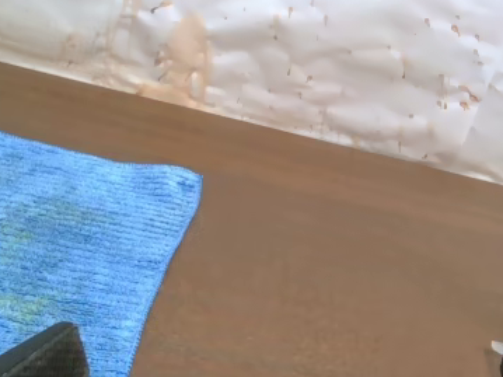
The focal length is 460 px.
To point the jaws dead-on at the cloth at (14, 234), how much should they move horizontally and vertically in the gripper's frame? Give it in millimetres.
left 214, then down 112
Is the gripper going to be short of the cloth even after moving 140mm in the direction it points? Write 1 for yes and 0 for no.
1
